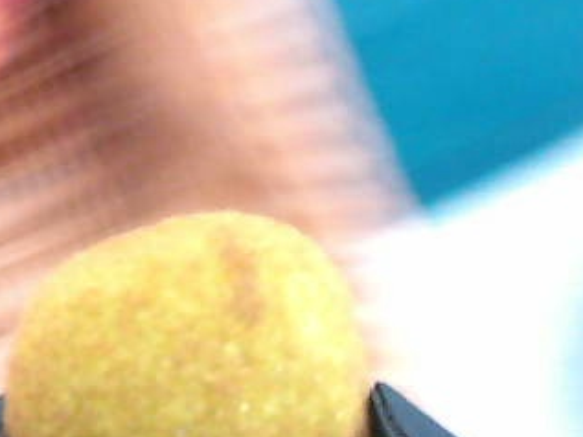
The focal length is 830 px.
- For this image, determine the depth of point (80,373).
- 99 mm
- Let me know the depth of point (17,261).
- 240 mm
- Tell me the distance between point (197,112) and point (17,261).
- 73 mm
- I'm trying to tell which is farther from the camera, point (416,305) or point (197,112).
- point (416,305)
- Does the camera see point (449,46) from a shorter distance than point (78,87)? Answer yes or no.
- no
